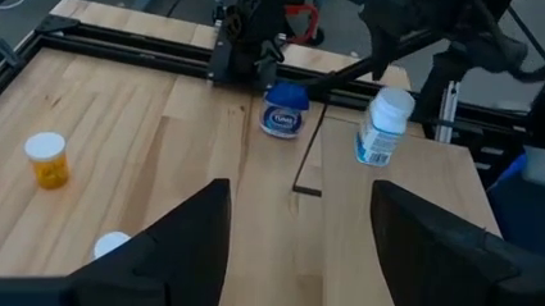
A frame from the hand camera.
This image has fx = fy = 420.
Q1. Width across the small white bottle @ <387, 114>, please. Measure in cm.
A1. 4.7 cm

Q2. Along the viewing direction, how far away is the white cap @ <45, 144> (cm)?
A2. 51.4 cm

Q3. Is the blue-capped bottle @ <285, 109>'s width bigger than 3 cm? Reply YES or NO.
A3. YES

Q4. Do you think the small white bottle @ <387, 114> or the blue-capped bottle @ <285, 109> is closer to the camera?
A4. The small white bottle

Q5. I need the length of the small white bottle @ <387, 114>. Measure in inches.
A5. 3.6 in

